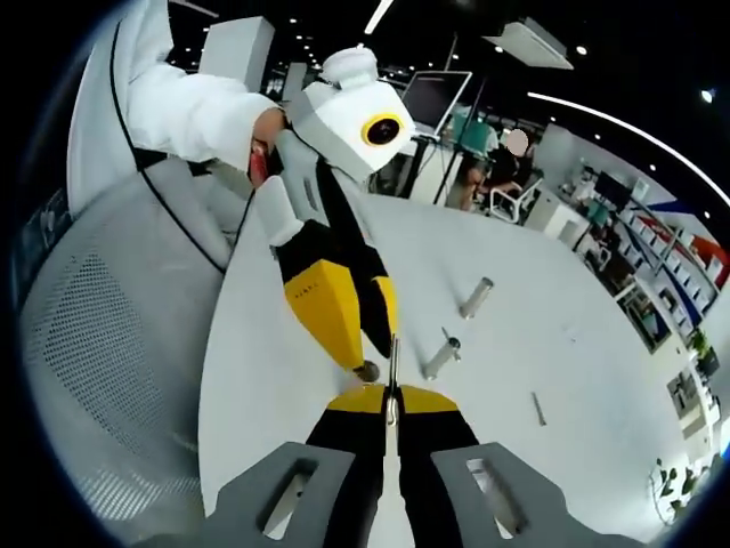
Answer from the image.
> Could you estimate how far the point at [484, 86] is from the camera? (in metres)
1.298 m
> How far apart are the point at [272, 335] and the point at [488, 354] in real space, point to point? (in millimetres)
266 mm
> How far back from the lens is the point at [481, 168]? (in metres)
1.968 m
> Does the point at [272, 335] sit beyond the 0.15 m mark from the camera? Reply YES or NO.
YES
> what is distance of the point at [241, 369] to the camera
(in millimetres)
193 mm
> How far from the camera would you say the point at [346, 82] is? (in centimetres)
11.3 cm
